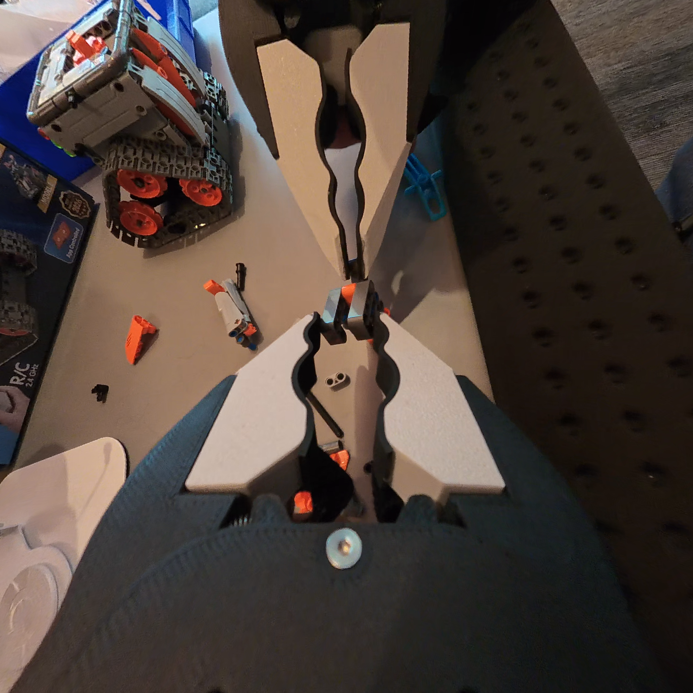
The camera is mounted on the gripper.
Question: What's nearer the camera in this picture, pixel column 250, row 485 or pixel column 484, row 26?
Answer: Pixel column 250, row 485.

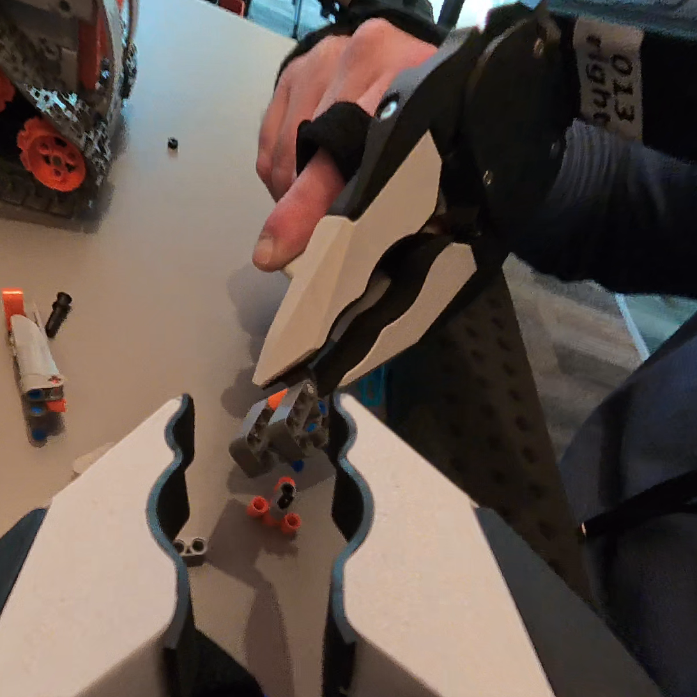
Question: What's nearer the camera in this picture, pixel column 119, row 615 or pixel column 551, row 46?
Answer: Pixel column 119, row 615.

